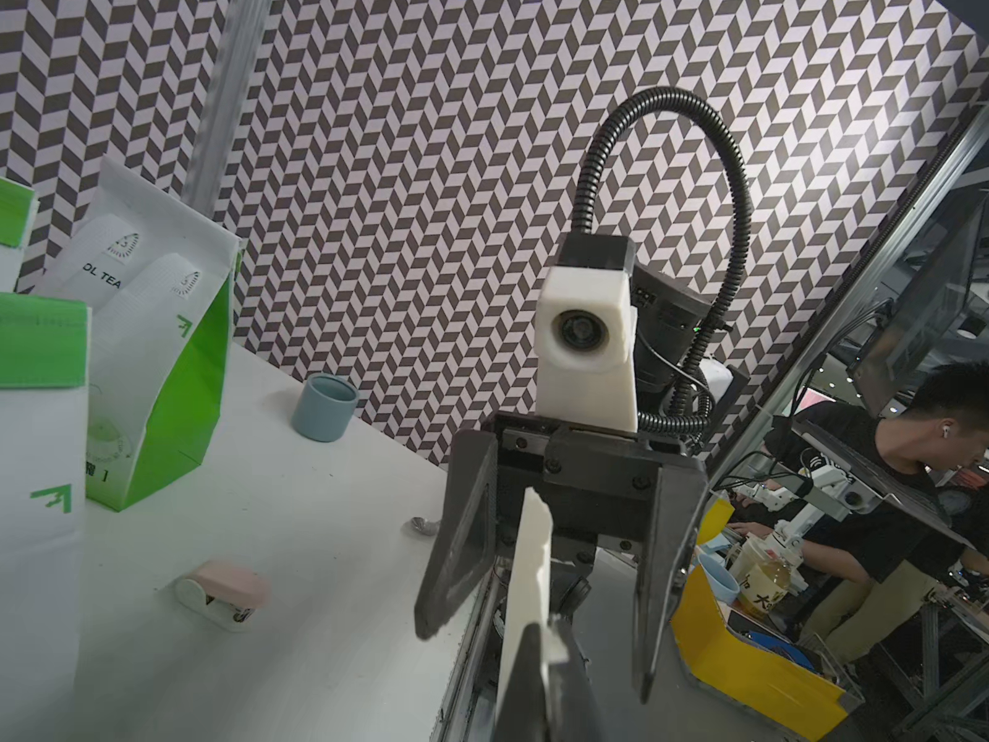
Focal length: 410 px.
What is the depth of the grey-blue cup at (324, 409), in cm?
58.1
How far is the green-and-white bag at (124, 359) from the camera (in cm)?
33.9
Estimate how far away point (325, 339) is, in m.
0.771
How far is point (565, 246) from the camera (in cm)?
15.9
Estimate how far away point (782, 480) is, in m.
0.679
